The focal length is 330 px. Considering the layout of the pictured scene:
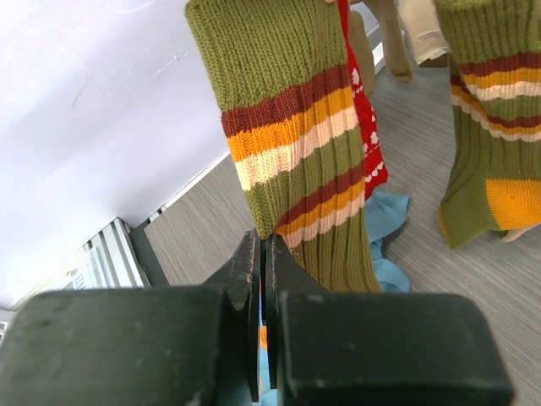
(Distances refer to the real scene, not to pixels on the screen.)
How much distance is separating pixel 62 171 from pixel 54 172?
1.2 cm

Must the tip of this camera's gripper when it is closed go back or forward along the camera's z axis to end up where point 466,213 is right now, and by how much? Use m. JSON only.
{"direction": "forward", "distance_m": 0.154}

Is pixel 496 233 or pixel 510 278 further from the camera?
pixel 496 233

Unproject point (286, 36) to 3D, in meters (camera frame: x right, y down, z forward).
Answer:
(0.005, -0.060, 0.120)

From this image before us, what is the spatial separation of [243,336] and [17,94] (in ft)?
1.90

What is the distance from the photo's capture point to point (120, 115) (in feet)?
1.83

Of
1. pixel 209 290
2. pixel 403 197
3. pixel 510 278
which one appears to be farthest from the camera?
pixel 403 197

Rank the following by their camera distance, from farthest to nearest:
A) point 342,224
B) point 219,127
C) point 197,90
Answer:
point 219,127 > point 197,90 > point 342,224

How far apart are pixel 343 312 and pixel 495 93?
0.674 feet

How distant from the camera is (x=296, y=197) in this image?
5.40 inches

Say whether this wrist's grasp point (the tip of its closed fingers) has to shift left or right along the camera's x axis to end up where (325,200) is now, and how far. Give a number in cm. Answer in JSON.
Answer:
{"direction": "right", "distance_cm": 2.7}

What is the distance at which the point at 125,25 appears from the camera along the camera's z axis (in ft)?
1.60

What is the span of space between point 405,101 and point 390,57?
3.02 inches

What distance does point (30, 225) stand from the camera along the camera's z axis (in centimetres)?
58.4

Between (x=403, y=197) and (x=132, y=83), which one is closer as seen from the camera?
(x=403, y=197)

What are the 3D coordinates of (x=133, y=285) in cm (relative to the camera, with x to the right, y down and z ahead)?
(-23.3, 13.9, 55.3)

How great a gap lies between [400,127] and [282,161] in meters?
0.44

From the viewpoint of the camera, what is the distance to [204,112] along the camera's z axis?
0.64 m

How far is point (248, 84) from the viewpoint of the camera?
0.12m

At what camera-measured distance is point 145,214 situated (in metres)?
0.70

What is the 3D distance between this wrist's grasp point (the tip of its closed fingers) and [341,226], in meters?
0.04

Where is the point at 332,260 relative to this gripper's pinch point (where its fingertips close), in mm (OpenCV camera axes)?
(32, 10, 11)

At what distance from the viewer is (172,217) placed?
23.89 inches

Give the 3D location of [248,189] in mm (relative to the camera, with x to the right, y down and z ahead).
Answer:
(-9, -5, 126)

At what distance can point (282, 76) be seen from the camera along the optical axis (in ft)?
0.40

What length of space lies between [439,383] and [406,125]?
529 mm

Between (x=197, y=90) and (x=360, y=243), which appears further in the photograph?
(x=197, y=90)
